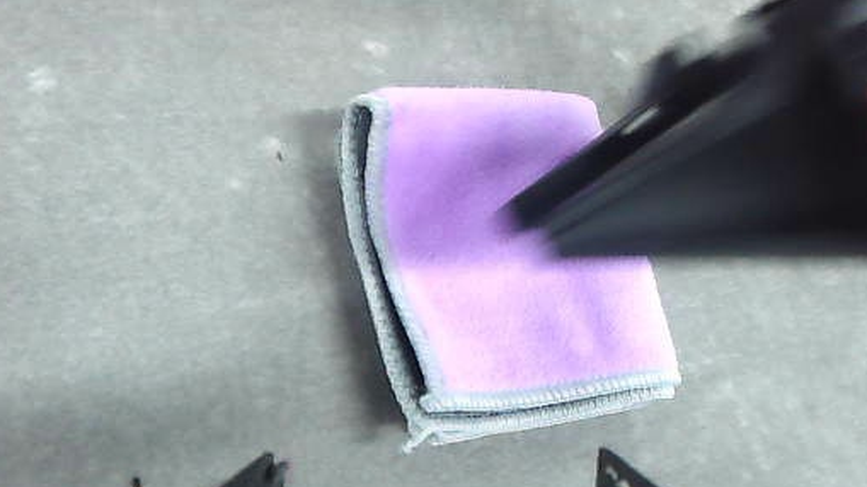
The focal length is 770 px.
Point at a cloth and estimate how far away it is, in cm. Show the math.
Pixel: (505, 336)
Edges: (455, 88), (548, 425)
Size in pixels = √((548 − 455)² + (425 − 88)²) = 350 px
Physical size ≈ 13.0 cm
Depth = focal length × physical size ÷ size in pixels = 770 × 13.0 ÷ 350 = 28.6 cm
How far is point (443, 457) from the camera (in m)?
0.271
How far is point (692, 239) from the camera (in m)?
0.178
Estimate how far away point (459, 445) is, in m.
0.275
